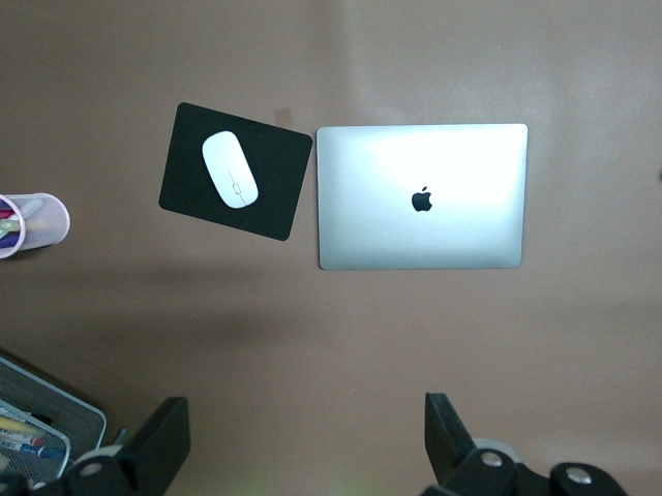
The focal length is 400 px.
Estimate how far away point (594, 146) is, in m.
0.577
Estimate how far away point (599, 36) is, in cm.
55.4
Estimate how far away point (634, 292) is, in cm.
60.8
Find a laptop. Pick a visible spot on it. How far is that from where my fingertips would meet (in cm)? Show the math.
Where the fingertips would meet: pixel (309, 403), depth ≈ 16.4 cm
Laptop: pixel (415, 196), depth ≈ 59.1 cm
Ahead = object depth − fingertip depth = 59.1 − 16.4 = 42.7 cm
Right of the fingertips ≈ 12.9 cm
Down from the fingertips ≈ -14.4 cm
Total distance = √(ahead² + right² + down²) = √(42.7² + 12.9² + (-14.4)²) = 46.9 cm
